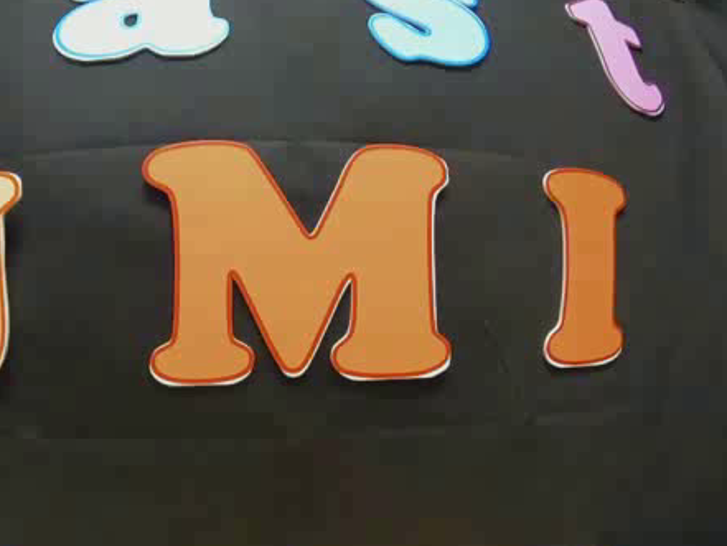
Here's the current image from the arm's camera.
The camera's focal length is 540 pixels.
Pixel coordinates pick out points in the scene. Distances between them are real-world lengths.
A straight line from the spot at pixel (572, 332) to the spot at pixel (586, 273) would be 9.6cm long.
A straight line from the spot at pixel (277, 68) to the spot at pixel (173, 136) would be 17.1cm long.
A straight line from the spot at pixel (422, 378) to the spot at pixel (220, 254) would be 31.0cm long.
From the viewpoint of this photo, the spot at pixel (173, 136) is 59.9cm away.
